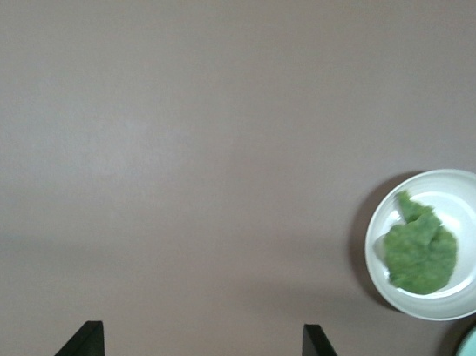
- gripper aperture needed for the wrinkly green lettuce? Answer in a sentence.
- I'd put it at 9.6 cm.
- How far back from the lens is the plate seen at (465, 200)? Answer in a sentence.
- It's 44.5 cm away.
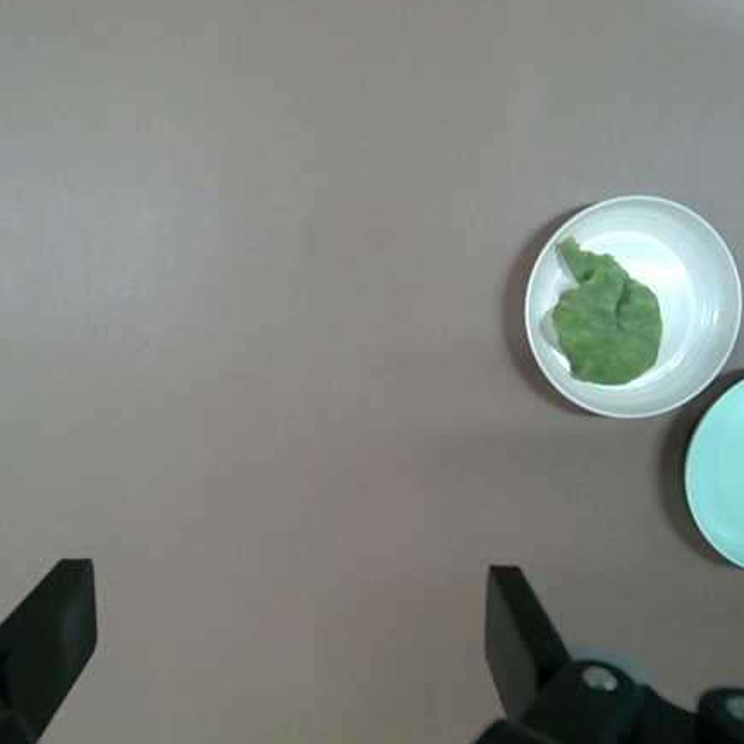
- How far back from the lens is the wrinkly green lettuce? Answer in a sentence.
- It's 59.4 cm away.
